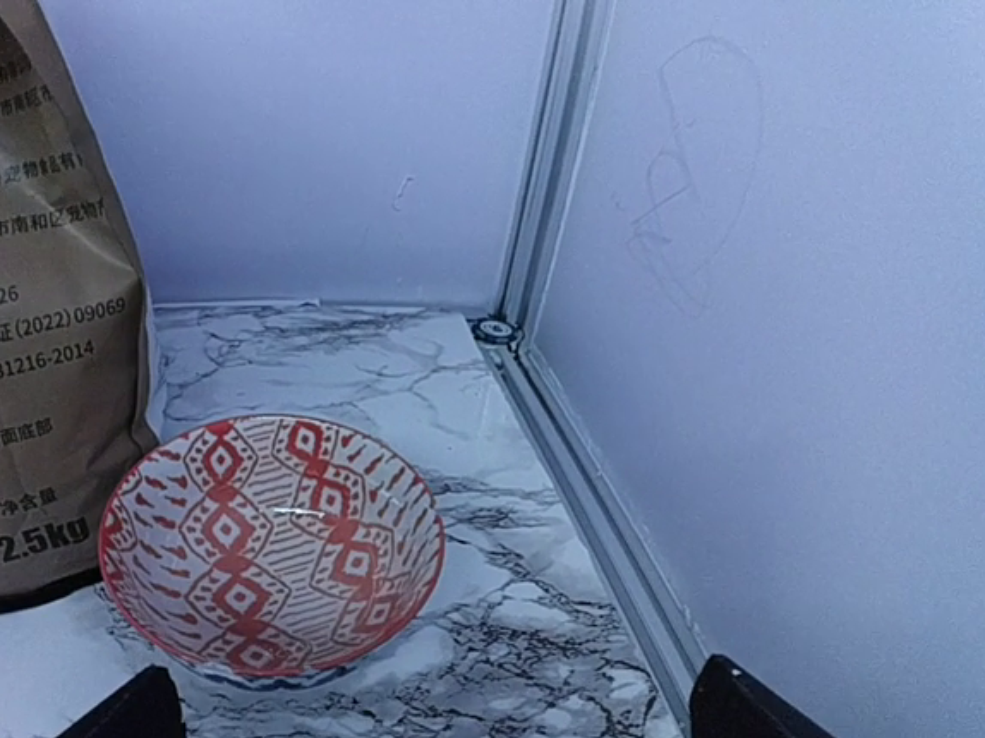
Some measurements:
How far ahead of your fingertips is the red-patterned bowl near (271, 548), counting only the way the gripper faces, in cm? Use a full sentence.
In the gripper's forward direction, the gap from the tips to the red-patterned bowl measures 12.6 cm.
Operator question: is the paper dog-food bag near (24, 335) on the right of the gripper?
nope
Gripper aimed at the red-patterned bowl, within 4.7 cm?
nope
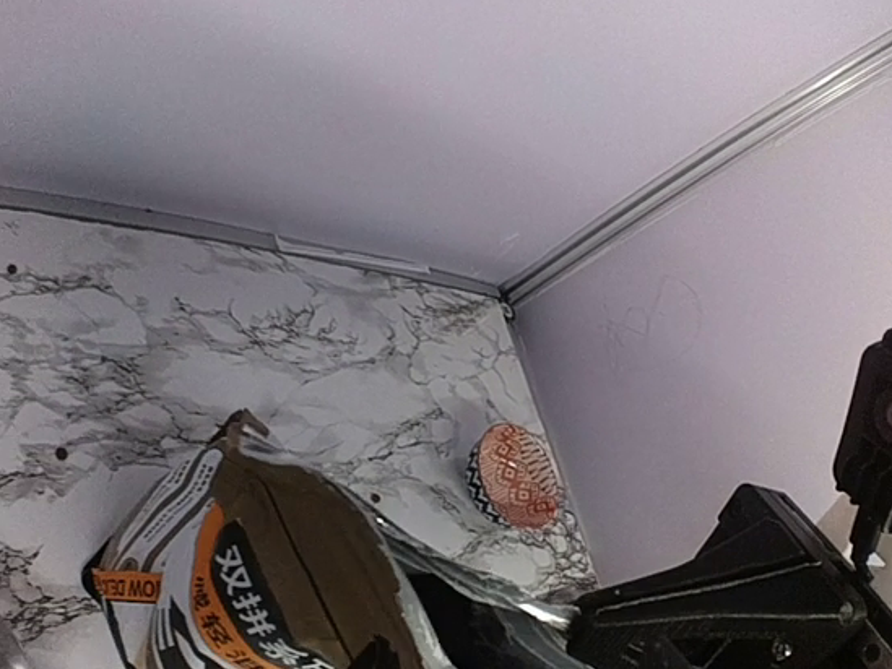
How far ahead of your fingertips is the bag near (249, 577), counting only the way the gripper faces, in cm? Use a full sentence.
In the gripper's forward direction, the gap from the tips to the bag measures 3.1 cm.
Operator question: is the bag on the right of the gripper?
nope
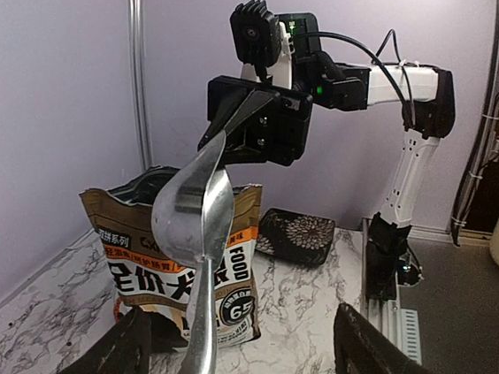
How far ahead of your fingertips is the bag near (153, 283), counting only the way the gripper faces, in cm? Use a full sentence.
In the gripper's forward direction, the gap from the tips to the bag near (153, 283) measures 18.7 cm.
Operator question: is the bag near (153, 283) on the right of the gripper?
nope
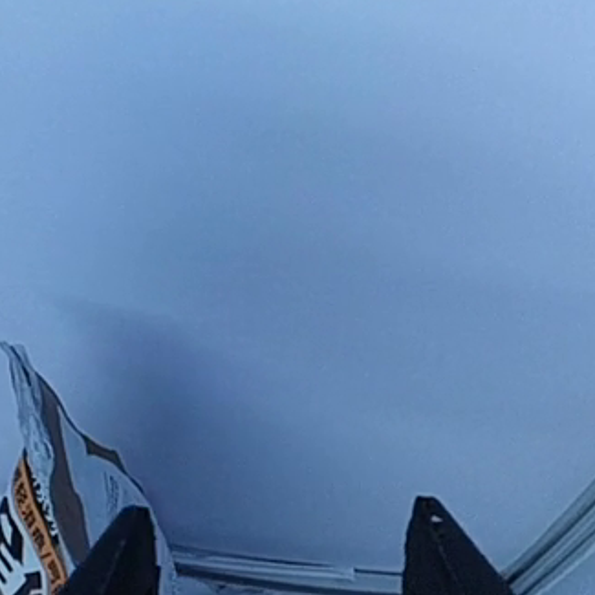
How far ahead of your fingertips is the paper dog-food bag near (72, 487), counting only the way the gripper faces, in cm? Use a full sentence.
In the gripper's forward direction, the gap from the tips to the paper dog-food bag measures 9.1 cm.
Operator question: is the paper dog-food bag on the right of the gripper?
nope
